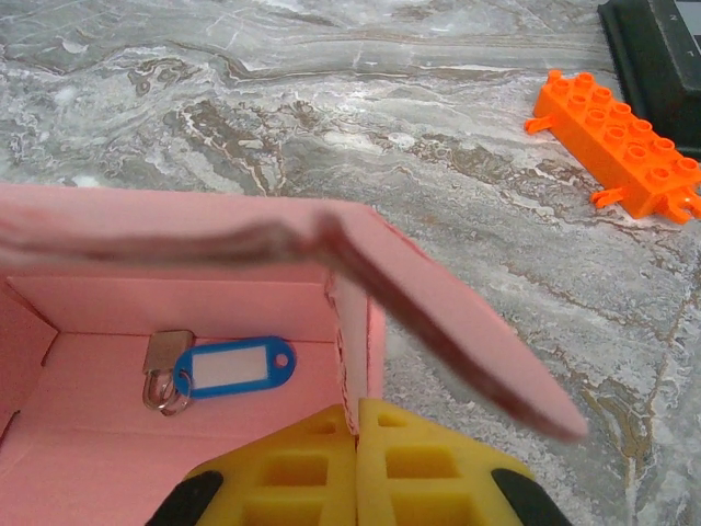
> Looking at this picture, how long is the blue key tag at [256, 364]?
4.6 centimetres.
> Jaw opening for the blue key tag at [256, 364]?
1.9 centimetres.
> Can you tell how far the orange toy brick at [646, 175] is from the camera?
20.9 centimetres.
> How far does the blue key tag at [256, 364] lie from the point of view of this shot?
16.4 centimetres.
